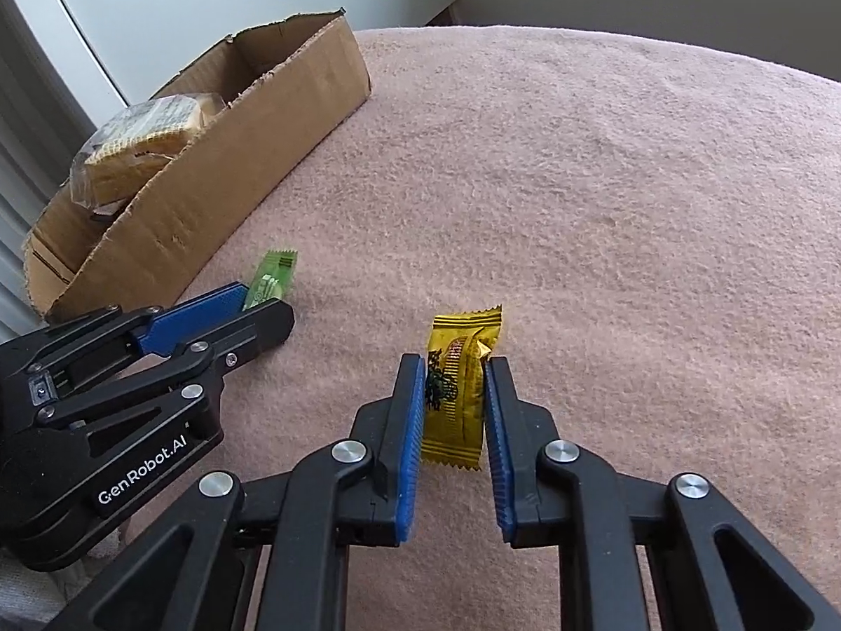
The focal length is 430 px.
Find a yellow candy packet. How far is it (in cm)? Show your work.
Position in the image: (457, 388)
Edges: (445, 465), (467, 311)
Apparent span = √((467 - 445)² + (465 - 311)²) = 156 px
Real span ≈ 4.7 cm
Distance = focal length × real span / apparent span = 430 × 4.7 / 156 = 13.0 cm
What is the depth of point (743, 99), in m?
0.196
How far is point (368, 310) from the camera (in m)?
0.171
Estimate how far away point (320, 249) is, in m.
0.200
